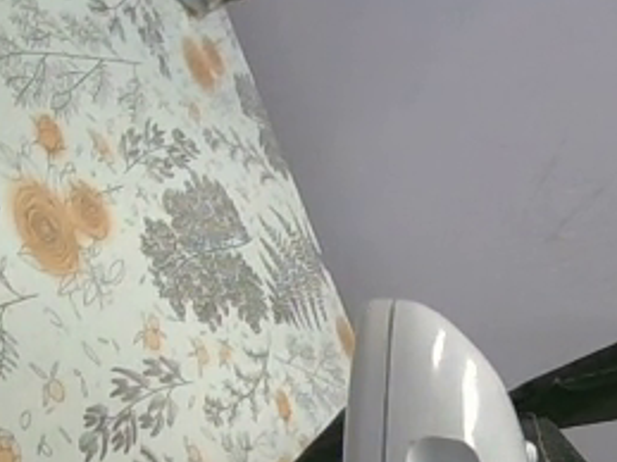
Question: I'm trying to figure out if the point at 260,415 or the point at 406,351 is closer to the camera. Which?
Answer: The point at 406,351

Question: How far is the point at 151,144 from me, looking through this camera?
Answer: 562 mm

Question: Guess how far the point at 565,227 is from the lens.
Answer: 767 mm

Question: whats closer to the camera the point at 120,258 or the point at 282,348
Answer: The point at 120,258

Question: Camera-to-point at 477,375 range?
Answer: 91 mm

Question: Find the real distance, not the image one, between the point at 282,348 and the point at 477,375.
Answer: 537 mm

